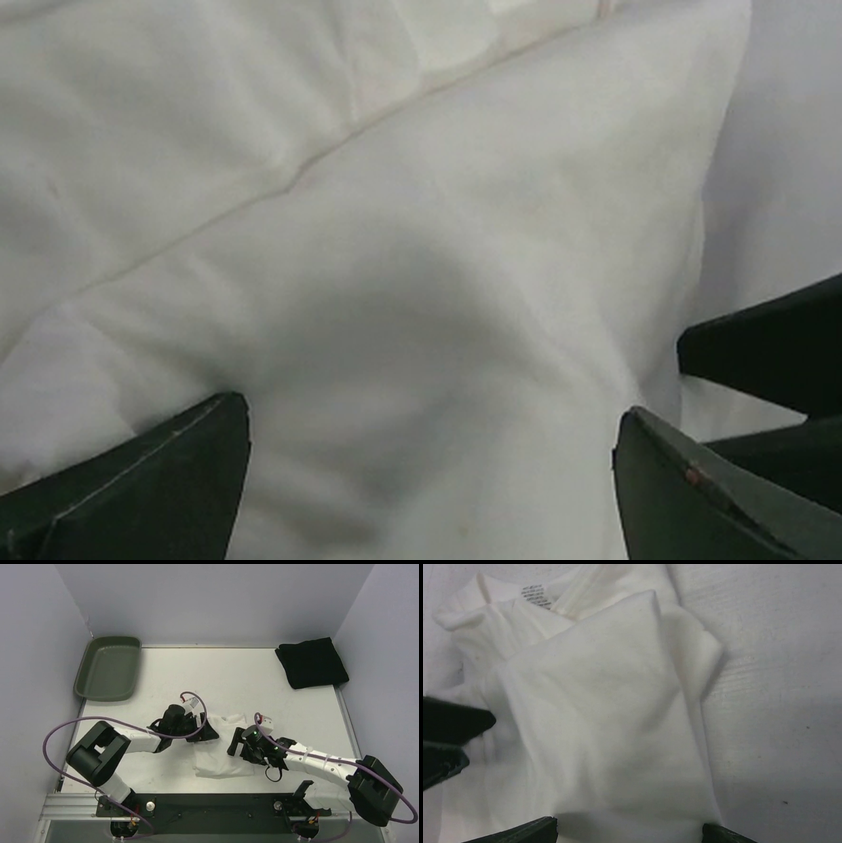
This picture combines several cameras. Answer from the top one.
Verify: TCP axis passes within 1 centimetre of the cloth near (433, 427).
No.
